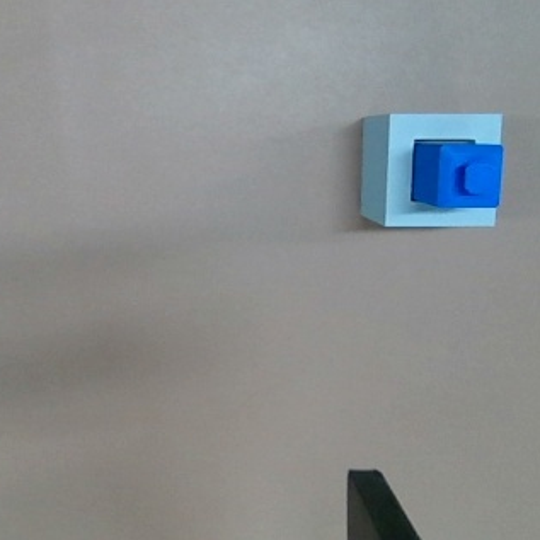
**Question:** the small bright blue plastic block at column 455, row 174 how wide
(A) 0.043 meters
(B) 0.097 meters
(C) 0.064 meters
**Answer:** C

**Question:** What is the distance between the camera and the small bright blue plastic block at column 455, row 174?
(A) 0.838 meters
(B) 0.163 meters
(C) 0.281 meters
(D) 0.485 meters
**Answer:** D

